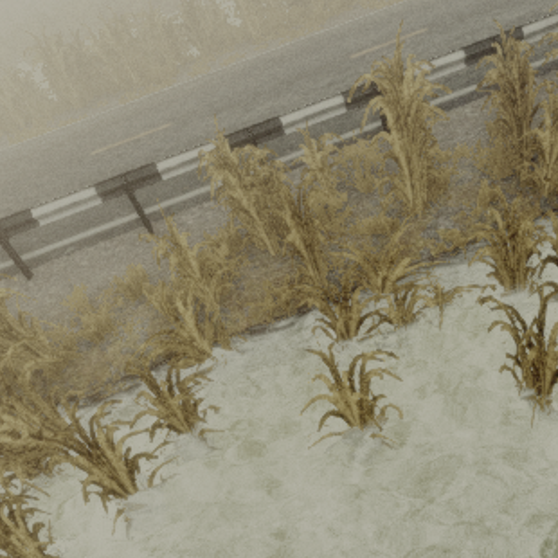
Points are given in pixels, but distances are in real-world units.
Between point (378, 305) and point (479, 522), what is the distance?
287cm

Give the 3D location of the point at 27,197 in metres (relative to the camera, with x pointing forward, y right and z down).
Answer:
(12.01, -4.74, -1.50)

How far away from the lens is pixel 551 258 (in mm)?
5443

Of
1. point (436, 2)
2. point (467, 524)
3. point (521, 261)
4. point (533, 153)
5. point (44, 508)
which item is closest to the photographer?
point (467, 524)

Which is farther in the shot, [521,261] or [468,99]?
[468,99]

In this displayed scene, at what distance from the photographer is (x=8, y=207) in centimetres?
1187

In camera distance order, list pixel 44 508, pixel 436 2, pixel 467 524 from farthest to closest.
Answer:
pixel 436 2 → pixel 44 508 → pixel 467 524

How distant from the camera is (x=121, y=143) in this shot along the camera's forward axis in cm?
1288

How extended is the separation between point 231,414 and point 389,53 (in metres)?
8.72

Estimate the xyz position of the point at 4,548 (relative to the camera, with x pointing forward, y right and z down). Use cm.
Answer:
(484, -221, 222)

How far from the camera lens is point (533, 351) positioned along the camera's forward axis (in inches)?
164

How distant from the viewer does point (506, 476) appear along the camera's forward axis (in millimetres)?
4841

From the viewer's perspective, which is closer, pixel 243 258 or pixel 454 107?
pixel 243 258

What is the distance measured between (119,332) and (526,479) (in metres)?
5.10

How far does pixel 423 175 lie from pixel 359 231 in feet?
3.48

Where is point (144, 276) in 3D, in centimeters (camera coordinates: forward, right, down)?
(808, -175, 1)

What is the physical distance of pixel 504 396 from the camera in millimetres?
5537

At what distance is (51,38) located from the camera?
18.2 meters

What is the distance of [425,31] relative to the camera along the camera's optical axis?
12497mm

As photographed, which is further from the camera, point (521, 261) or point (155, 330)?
point (155, 330)

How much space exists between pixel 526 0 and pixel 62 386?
11586mm

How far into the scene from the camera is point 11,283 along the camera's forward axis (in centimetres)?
965

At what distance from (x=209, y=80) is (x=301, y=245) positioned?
10.0 m
